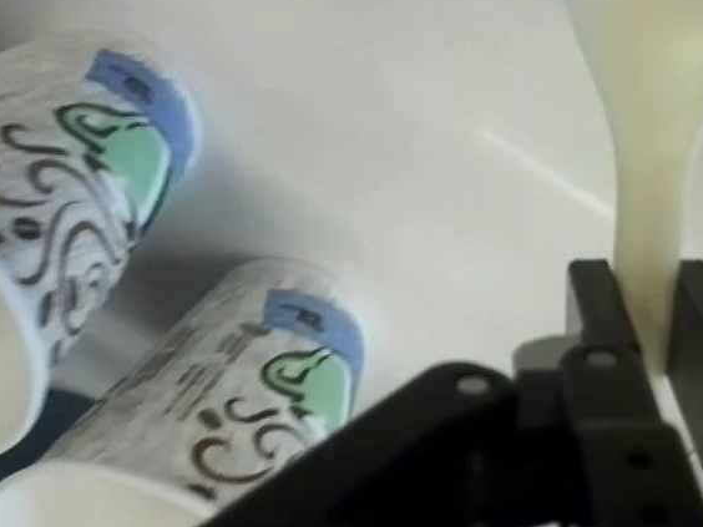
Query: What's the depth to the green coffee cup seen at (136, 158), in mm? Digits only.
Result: 262
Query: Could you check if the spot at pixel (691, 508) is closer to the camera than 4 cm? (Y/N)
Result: N
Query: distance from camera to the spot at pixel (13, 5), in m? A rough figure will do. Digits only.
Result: 0.30
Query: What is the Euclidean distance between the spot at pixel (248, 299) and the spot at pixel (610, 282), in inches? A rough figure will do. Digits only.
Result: 7
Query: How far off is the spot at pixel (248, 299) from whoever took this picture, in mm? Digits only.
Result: 302
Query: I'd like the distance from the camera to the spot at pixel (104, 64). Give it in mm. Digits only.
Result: 271
